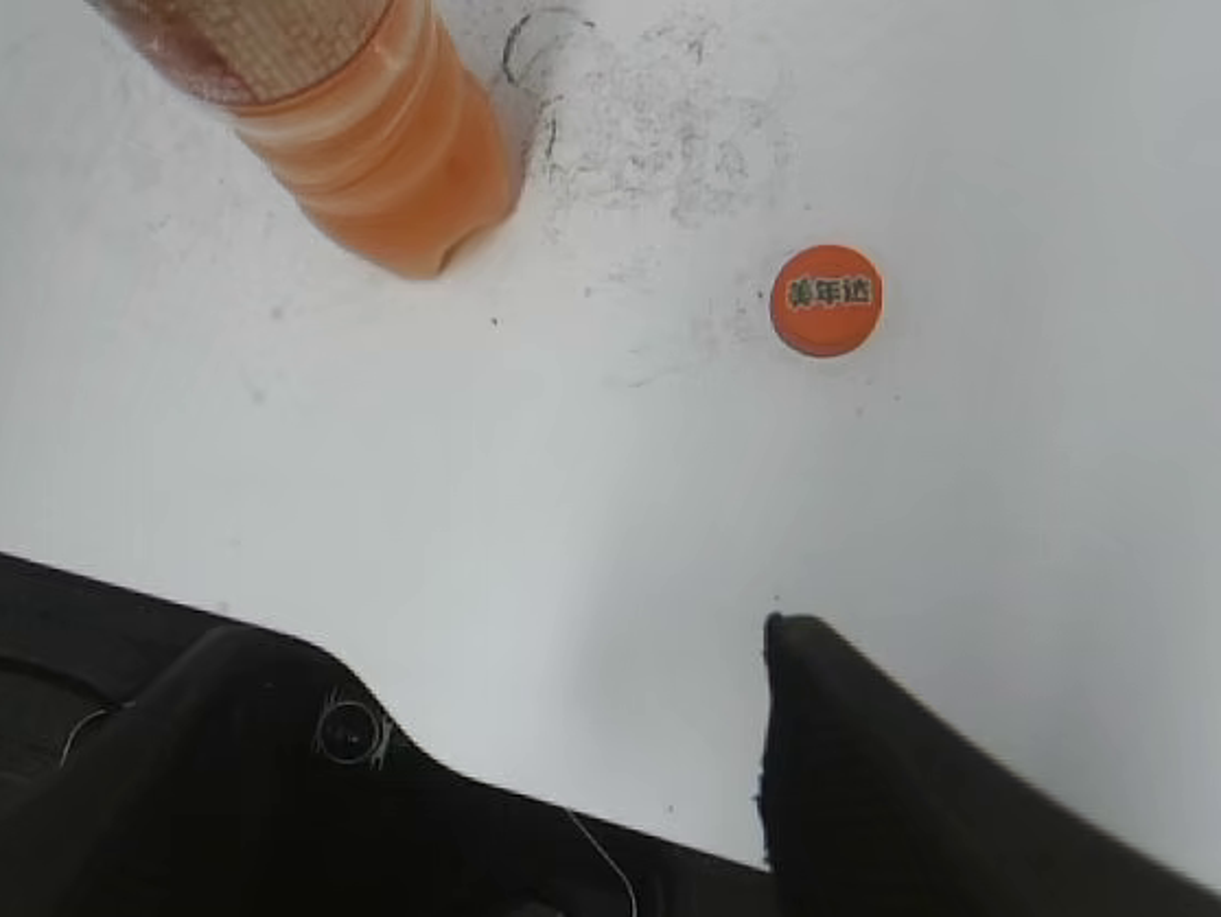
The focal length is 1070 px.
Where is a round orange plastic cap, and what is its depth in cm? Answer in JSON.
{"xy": [823, 305], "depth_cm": 28.8}
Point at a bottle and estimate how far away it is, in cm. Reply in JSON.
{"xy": [353, 93], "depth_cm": 22.0}
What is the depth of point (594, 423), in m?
0.309
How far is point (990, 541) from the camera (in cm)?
28.5
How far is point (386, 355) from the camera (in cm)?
32.3
